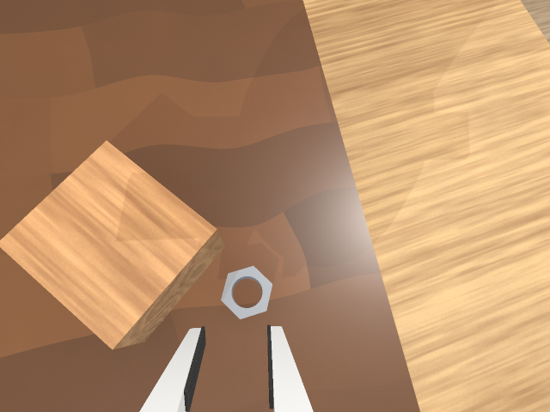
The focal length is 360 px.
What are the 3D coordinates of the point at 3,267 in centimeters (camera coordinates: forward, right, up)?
(15.6, -11.8, -2.7)

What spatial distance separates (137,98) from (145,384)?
0.134 meters

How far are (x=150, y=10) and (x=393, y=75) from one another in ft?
0.456

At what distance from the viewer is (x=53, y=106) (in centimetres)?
17.9

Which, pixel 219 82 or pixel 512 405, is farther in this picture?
pixel 219 82

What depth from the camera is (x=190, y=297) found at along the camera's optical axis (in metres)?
0.156

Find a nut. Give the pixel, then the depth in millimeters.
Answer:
[234, 280], 149 millimeters

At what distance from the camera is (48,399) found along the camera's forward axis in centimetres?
14.2

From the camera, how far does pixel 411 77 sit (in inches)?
7.73

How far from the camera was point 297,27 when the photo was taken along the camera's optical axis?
20.1 cm

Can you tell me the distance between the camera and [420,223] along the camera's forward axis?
172 mm

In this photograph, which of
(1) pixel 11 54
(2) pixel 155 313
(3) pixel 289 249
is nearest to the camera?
(2) pixel 155 313

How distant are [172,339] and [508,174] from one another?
180mm

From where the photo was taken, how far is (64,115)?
0.178 metres

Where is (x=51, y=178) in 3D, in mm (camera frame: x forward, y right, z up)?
(169, -105, 13)

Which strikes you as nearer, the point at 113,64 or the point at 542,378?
the point at 542,378

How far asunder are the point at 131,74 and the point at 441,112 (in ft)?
0.541

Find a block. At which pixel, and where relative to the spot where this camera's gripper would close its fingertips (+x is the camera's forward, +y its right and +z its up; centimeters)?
(114, 247), offset (-0.5, -4.2, 3.2)

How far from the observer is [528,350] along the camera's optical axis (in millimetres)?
158
